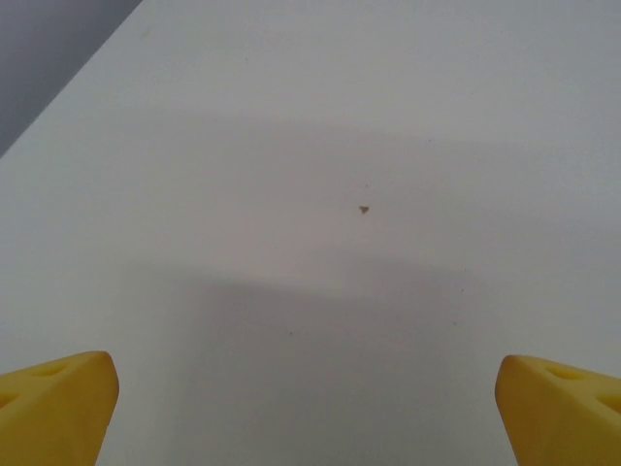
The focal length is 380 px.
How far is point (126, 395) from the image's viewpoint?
145mm

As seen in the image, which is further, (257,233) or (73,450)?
(257,233)

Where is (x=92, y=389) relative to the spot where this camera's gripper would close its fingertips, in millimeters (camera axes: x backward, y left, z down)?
(9, 50, 0)

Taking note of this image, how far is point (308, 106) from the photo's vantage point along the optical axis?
22.2 centimetres

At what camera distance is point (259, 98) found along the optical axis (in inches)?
9.05

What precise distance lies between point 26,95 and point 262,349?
10.63 inches

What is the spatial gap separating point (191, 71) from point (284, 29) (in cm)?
7.2

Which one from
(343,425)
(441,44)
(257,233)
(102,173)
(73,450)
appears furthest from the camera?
(441,44)

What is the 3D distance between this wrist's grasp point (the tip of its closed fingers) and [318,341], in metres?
0.056

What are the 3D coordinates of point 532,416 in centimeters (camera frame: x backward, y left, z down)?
(-8.1, -4.8, 3.9)

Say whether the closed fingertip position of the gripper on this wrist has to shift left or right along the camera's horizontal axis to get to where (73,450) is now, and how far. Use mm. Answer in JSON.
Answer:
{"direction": "left", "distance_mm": 50}

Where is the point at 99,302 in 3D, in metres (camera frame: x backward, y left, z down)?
(-0.168, 0.092, 0.031)

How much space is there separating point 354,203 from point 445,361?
0.080m

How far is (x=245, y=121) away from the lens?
0.220 m

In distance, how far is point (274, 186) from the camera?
19.2 cm

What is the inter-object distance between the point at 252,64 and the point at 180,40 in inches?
2.63

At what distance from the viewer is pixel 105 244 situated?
0.184 meters

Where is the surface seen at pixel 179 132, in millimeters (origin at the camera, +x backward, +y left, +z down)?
(-221, 74, -58)

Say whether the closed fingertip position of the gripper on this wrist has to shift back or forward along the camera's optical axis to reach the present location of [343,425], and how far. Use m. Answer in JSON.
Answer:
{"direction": "forward", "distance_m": 0.039}

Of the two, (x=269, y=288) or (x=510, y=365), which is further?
(x=269, y=288)

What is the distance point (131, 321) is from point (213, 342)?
0.127 feet

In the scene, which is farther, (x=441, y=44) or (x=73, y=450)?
(x=441, y=44)

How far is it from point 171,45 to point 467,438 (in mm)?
292

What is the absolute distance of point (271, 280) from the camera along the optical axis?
0.165 m

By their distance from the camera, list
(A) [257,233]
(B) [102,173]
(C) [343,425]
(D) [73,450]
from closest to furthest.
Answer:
(D) [73,450], (C) [343,425], (A) [257,233], (B) [102,173]

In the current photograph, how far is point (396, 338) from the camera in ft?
0.481

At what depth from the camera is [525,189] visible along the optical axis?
6.95 inches
